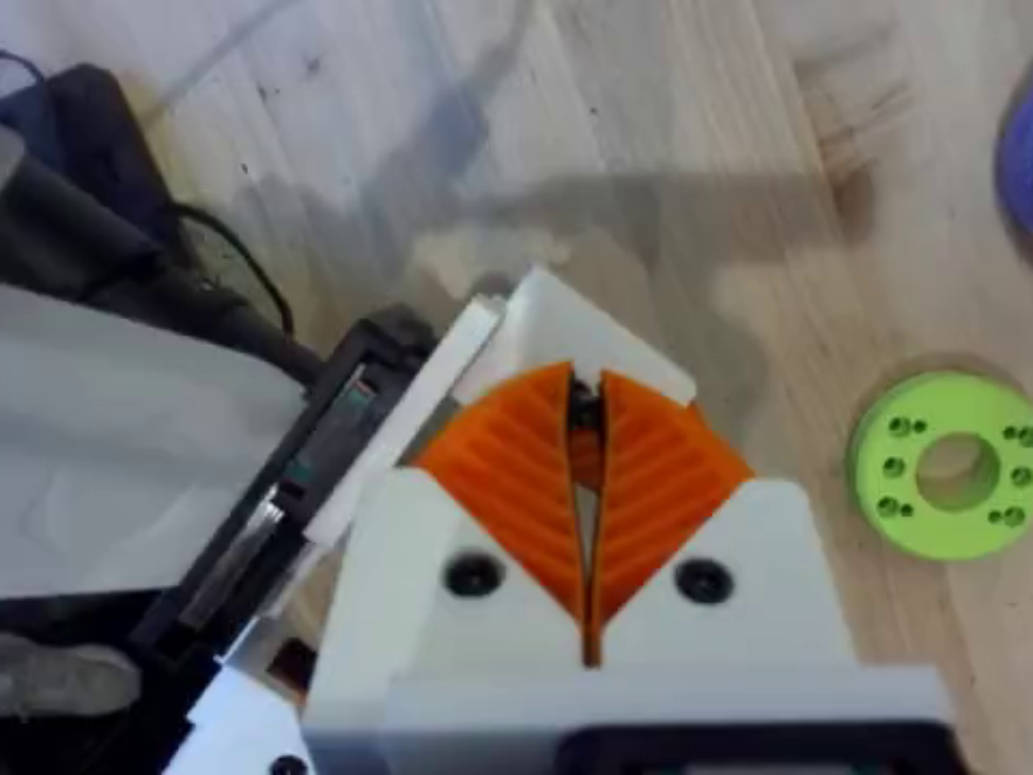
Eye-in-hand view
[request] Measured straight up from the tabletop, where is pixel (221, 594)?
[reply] 194 millimeters
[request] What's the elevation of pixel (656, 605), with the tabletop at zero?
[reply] 288 millimeters
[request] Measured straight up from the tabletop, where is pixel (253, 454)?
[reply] 200 millimeters
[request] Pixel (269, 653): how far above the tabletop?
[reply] 175 millimeters
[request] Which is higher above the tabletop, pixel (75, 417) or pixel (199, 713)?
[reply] pixel (75, 417)
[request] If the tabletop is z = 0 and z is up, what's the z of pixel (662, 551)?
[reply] 279 millimeters
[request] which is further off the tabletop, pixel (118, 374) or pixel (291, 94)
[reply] pixel (118, 374)
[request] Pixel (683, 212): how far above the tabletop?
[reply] 0 millimeters
